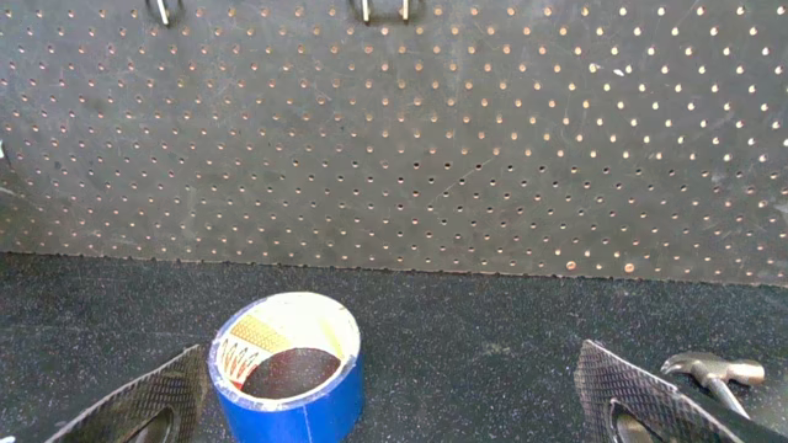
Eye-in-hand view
Q1. After a horizontal flip of the picture, would the tape roll near [291, 324] sit further to the right or left than the hammer near [712, 369]?
A1. Right.

Q2. Someone directly in front of the camera, looking back at it, wants to face the hammer near [712, 369]. Should they turn right or left?
A2. Left.

Q3. Which side of the gripper, right or left, faces away from the tape roll near [291, 324] in the camera image?
A3. Right.

